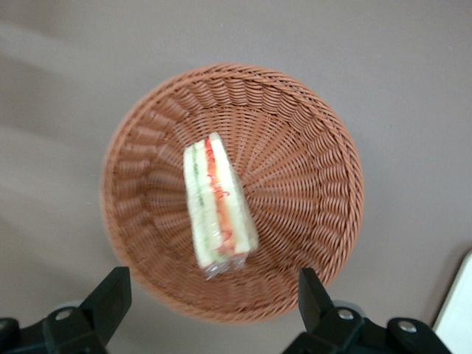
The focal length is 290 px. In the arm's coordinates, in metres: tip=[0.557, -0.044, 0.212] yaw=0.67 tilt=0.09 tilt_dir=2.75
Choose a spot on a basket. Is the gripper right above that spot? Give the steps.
Basket: pixel (310, 147)
Where the gripper would land: (228, 230)
Gap right in the image: about 0.094 m
Gap up in the image: about 0.074 m
Image right, in the arm's axes = (cos(yaw), sin(yaw)) = (cos(0.67), sin(0.67)) = (0.784, 0.621)
Image up, in the arm's axes = (-sin(yaw), cos(yaw)) = (-0.621, 0.784)
Move = gap right * image right + gap up * image up = 0.094 * (0.784, 0.621) + 0.074 * (-0.621, 0.784) = (0.028, 0.116) m
Target = tip + move = (0.557, -0.044) + (0.028, 0.116) = (0.585, 0.072) m
Length of the move = sqrt(0.028^2 + 0.116^2) = 0.119 m
Lined up (within 0.02 m)? 0.119 >= 0.02, so no
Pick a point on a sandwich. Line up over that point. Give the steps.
Sandwich: pixel (217, 203)
Where the gripper would land: (228, 230)
Gap right in the image: about -0.010 m
Gap up in the image: about 0.022 m
Image right, in the arm's axes = (cos(yaw), sin(yaw)) = (cos(0.67), sin(0.67)) = (0.784, 0.621)
Image up, in the arm's axes = (-sin(yaw), cos(yaw)) = (-0.621, 0.784)
Move = gap right * image right + gap up * image up = -0.010 * (0.784, 0.621) + 0.022 * (-0.621, 0.784) = (-0.022, 0.011) m
Target = tip + move = (0.557, -0.044) + (-0.022, 0.011) = (0.535, -0.033) m
Length of the move = sqrt((-0.022)^2 + 0.011^2) = 0.025 m
Lined up to begin with (within 0.02 m)? 0.025 >= 0.02, so no
